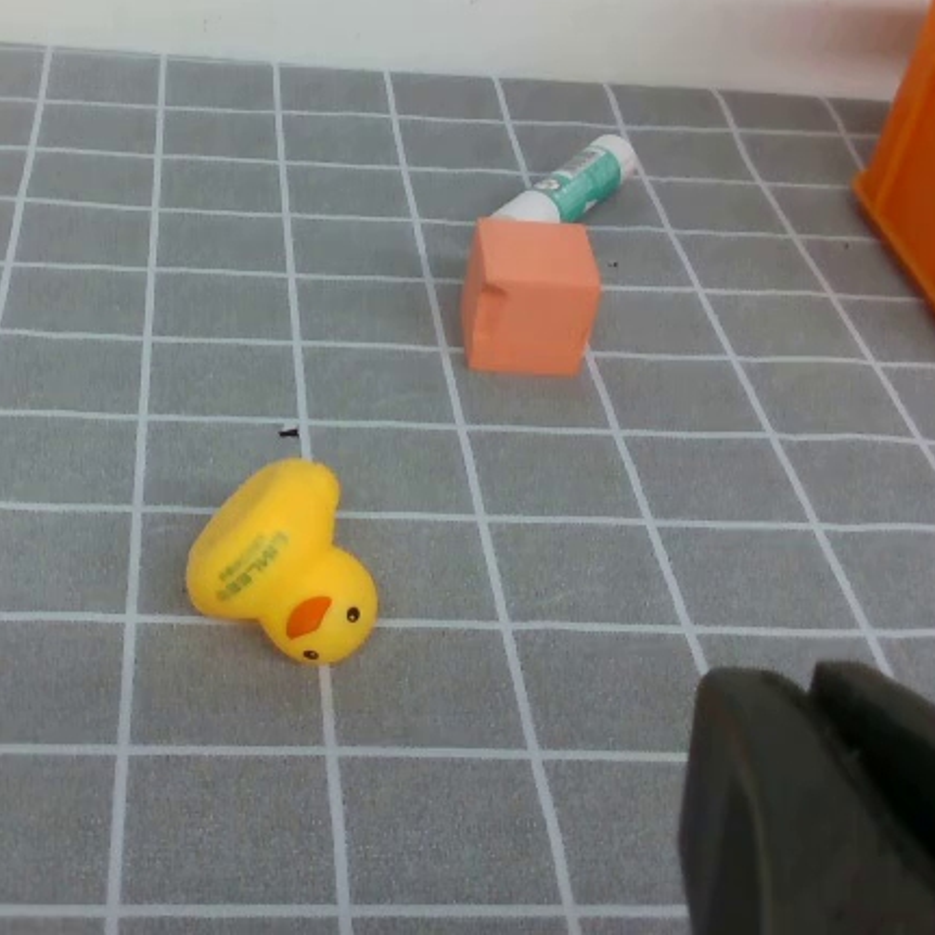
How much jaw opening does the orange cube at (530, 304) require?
roughly 4.4 centimetres

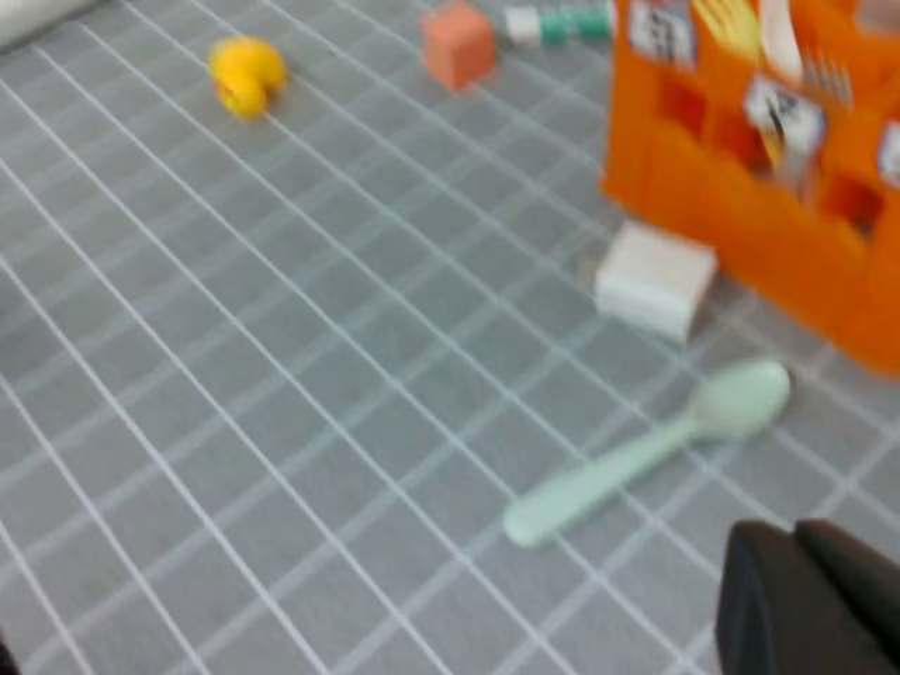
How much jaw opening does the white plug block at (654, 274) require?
roughly 5.7 centimetres

